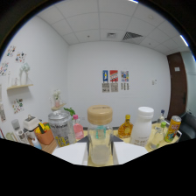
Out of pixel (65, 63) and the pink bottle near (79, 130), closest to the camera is the pink bottle near (79, 130).
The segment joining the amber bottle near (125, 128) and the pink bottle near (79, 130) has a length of 17 cm.
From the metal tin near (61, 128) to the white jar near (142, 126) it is 17 cm.
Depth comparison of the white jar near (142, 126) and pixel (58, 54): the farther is pixel (58, 54).
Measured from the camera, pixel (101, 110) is 9 cm away.
